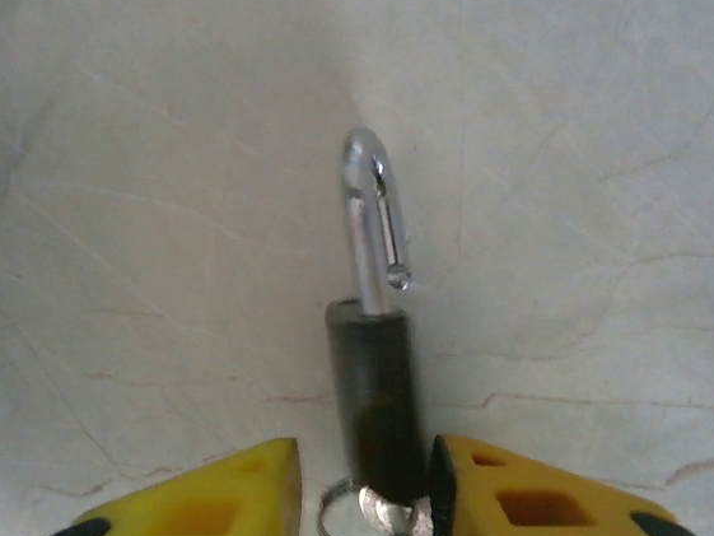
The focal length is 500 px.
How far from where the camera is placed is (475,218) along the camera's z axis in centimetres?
9.6

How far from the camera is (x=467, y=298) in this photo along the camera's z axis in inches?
3.84

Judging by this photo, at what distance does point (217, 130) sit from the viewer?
0.361 ft

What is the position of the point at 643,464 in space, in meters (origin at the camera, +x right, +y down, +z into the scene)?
(0.053, 0.036, 0.091)

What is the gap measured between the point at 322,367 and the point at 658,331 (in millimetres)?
65

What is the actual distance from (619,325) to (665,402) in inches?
0.64

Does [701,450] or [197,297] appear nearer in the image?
[701,450]

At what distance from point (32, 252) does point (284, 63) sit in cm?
8.4

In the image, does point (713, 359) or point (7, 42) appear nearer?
point (713, 359)

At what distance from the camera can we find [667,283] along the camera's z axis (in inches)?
3.42

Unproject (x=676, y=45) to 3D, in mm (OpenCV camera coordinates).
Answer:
(53, -37, 83)

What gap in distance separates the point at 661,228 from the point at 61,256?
0.442 feet

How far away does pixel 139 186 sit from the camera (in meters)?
0.118

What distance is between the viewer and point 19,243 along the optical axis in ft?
0.430

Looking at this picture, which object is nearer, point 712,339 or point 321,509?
point 712,339

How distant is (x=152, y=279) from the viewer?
0.392ft

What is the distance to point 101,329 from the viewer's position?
0.413 feet

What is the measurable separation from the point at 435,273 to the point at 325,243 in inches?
0.94

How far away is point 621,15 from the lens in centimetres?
8.5

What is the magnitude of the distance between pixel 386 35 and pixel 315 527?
10.7 centimetres

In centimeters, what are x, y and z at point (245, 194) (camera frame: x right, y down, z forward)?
(-2.4, -1.6, 11.0)
